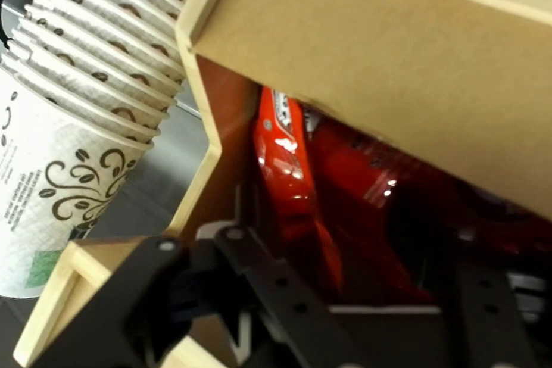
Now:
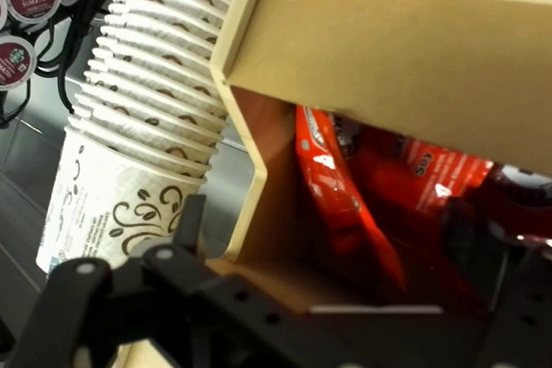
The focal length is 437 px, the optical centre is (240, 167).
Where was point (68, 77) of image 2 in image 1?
[6, 5]
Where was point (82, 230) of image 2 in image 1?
[8, 186]
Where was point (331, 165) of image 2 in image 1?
[291, 150]
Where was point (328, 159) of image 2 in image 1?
[290, 144]
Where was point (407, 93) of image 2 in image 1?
[388, 94]
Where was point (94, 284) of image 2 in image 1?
on the gripper
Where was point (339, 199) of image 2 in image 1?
[293, 186]
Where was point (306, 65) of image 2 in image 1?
[284, 46]
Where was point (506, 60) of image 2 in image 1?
[497, 77]
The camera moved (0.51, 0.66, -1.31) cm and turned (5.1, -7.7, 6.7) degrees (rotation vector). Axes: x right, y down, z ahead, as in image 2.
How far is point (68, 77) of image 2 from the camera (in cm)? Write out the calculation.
In image 1: (6, 5)
Lens distortion: small
Corrected for the turn = (6, 5) rotated by (-5.1, 7.7, -6.7) degrees = (68, 79)
Parallax in y = 79 - 77 = 2 px, too small to triangulate
Depth by eye ≈ 65.6 cm
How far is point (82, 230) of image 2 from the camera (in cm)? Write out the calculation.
In image 1: (8, 186)
Lens distortion: small
Corrected for the turn = (8, 186) rotated by (-5.1, 7.7, -6.7) degrees = (82, 245)
Parallax in y = 245 - 230 = 15 px
Pixels from centre = 245 - 167 = 78 px
Depth = (focal length · move down - pixels from centre · move ahead) / parallax = (437 · 0.66 - 78 · (-1.31)) / 15 = (288.42 - (-102.18)) / 15 = 390.6 / 15 = 26.0 cm
